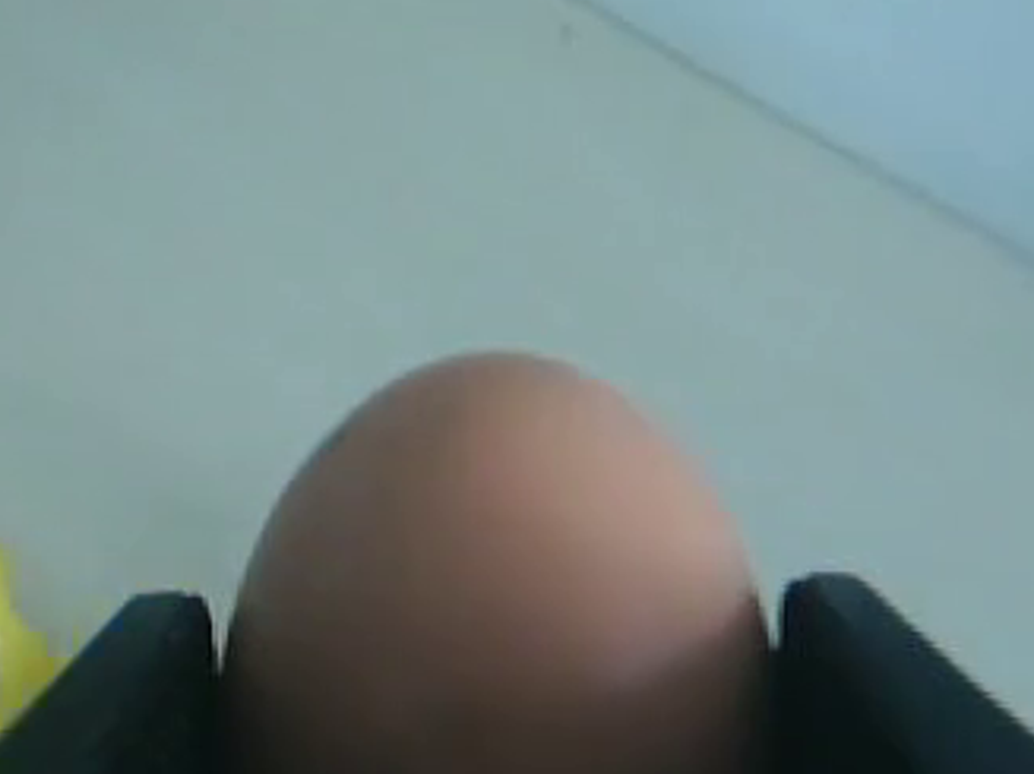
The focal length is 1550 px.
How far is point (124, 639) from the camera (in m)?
0.107
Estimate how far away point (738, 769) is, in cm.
10.5
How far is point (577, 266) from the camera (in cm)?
43.3
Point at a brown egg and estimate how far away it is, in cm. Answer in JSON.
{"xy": [494, 652], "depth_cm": 10.0}
